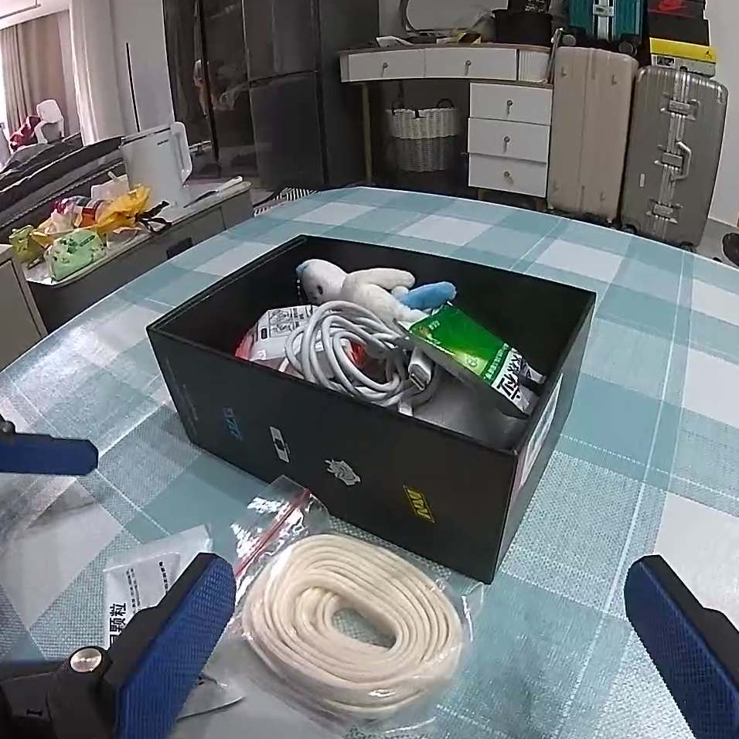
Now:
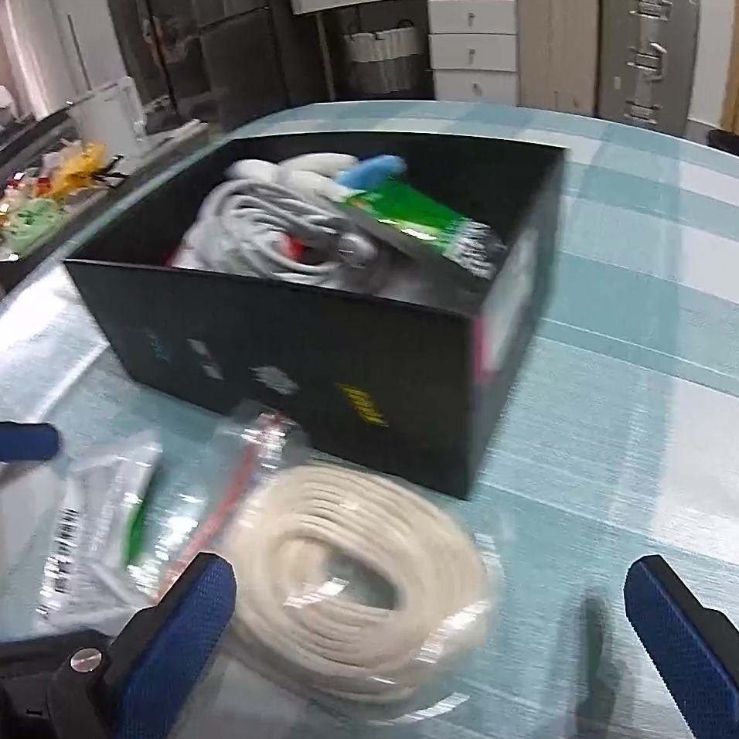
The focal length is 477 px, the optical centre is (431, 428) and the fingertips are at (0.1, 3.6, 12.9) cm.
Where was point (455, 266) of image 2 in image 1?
[500, 396]
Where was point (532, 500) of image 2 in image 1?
[543, 588]
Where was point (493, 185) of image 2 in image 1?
[531, 319]
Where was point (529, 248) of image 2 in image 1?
[559, 384]
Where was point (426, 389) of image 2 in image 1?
[473, 500]
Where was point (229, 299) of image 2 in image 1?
[319, 406]
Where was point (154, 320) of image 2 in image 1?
[234, 403]
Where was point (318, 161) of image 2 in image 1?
[382, 276]
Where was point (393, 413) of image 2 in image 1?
[441, 513]
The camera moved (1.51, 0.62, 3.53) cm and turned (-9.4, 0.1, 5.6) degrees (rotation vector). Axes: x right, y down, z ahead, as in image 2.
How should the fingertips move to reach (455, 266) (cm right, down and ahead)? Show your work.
In image 1: (500, 396)
Lens distortion: too large to triangulate
Depth: about 14.2 cm
Right of the camera: about 0.7 cm
Down from the camera: about -5.0 cm
Offset = (right, down, depth) - fingertips = (0.7, -5.0, 14.2) - (0.1, 3.6, 12.9) = (0.6, -8.6, 1.3) cm
Is that point where the fingertips would close? no
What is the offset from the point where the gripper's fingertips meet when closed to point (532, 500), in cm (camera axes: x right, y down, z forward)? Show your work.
In image 1: (543, 588)
Lens distortion: too large to triangulate
Depth: about 15.0 cm
Right of the camera = (x - centre x) * depth / focal length = (532 - 431) * 15.0 / 477 = 3.2 cm
Down from the camera = (y - centre y) * depth / focal length = (500 - 428) * 15.0 / 477 = 2.3 cm
Offset = (right, down, depth) - fingertips = (3.2, 2.3, 15.0) - (0.1, 3.6, 12.9) = (3.1, -1.3, 2.1) cm
Is that point where the fingertips would close? no
